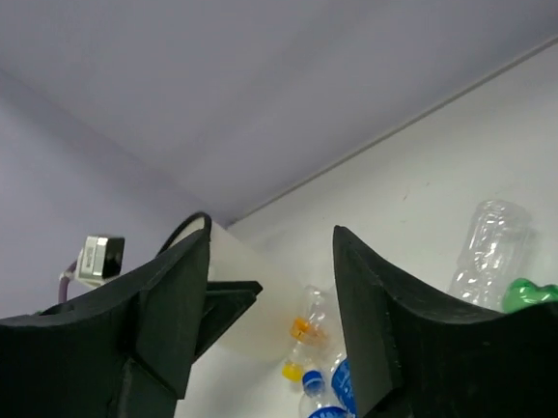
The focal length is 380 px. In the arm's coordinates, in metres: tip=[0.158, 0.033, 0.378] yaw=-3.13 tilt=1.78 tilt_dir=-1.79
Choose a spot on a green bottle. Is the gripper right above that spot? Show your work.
Green bottle: pixel (523, 292)
Where the gripper would land: below the picture
Error right in the picture: about 0.029 m
Error up in the picture: about 0.135 m
Picture right, in the arm's axes = (cos(yaw), sin(yaw)) = (cos(-3.13), sin(-3.13)) = (-1.000, -0.012)
Picture up, in the arm's axes = (-sin(yaw), cos(yaw)) = (0.012, -1.000)
Move = error right * picture right + error up * picture up = 0.029 * (-1.000, -0.012) + 0.135 * (0.012, -1.000) = (-0.027, -0.135) m
New position = tip + move = (0.158, 0.033) + (-0.027, -0.135) = (0.131, -0.102) m
Length of the move = sqrt((-0.027)^2 + (-0.135)^2) = 0.138 m
Lined up (within 0.02 m)? 0.138 >= 0.02, so no
